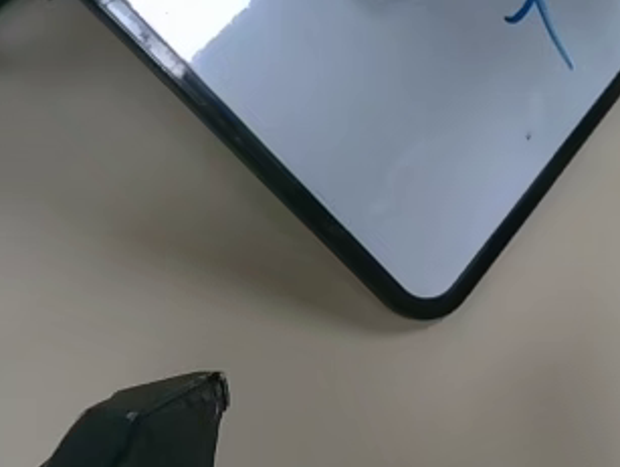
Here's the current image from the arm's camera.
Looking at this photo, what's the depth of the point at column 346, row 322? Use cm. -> 15.8 centimeters.
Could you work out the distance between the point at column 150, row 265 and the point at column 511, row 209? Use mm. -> 77 millimeters
